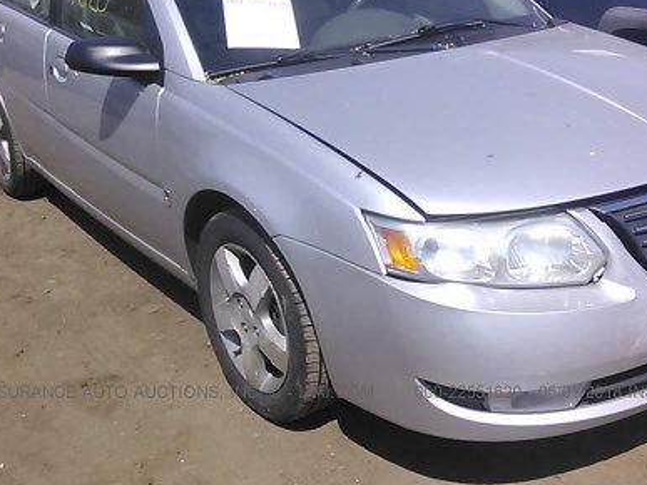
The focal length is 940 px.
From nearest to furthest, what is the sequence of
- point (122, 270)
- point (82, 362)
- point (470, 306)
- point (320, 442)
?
point (470, 306)
point (320, 442)
point (82, 362)
point (122, 270)

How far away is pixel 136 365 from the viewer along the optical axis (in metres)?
3.61

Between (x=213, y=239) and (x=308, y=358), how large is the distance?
56cm

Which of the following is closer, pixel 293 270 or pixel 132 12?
pixel 293 270

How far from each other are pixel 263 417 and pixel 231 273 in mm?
490

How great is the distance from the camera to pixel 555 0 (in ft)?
16.4

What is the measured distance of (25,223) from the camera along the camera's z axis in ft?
16.6

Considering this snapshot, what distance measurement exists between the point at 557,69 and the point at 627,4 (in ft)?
5.68

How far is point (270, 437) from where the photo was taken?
3126mm

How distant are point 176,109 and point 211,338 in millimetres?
810

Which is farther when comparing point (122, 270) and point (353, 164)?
point (122, 270)

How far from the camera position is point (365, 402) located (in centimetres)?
272

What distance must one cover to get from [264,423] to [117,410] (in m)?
0.54

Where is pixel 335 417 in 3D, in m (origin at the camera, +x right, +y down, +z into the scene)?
(0.04, 0.58, 3.18)

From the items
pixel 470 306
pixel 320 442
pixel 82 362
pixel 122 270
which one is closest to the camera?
pixel 470 306

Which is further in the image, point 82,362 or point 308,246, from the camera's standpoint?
point 82,362

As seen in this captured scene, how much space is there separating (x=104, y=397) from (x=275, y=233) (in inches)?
43.4

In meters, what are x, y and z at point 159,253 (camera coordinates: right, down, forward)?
(-0.61, 0.04, 3.60)

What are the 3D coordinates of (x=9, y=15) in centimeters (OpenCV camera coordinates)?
(-151, -109, 464)

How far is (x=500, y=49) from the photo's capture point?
3368mm

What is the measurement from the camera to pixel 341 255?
100 inches

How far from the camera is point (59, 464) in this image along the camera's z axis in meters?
3.11

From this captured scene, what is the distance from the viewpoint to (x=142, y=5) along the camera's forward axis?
3.44m
